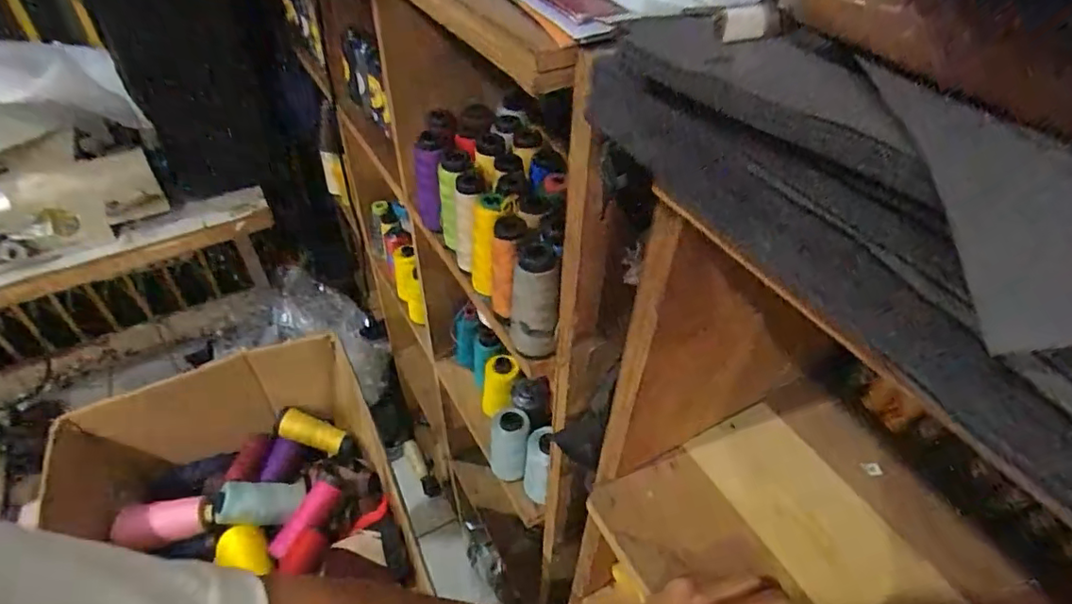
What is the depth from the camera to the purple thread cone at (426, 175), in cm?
62.1
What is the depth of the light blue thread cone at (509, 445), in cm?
75.6
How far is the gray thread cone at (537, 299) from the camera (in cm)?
49.9
